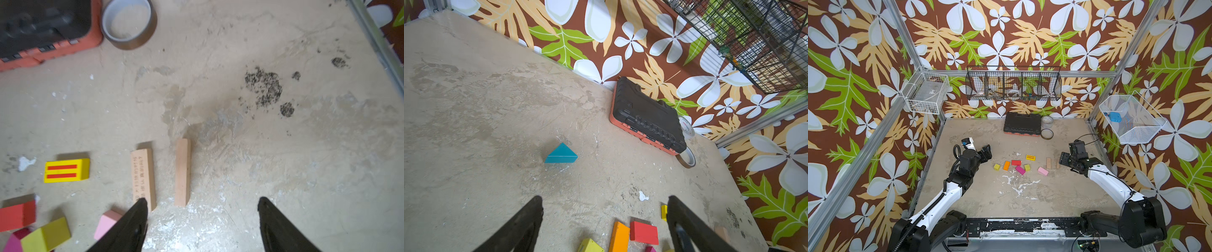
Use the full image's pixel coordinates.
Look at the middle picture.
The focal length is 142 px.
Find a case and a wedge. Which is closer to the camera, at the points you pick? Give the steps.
Case: pixel (646, 116), depth ≈ 43.4 cm
Wedge: pixel (561, 154), depth ≈ 26.6 cm
Comparison: 26.6 < 43.4
Closer: wedge
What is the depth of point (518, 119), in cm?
29.3
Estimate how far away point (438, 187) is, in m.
0.189
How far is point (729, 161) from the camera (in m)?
0.733
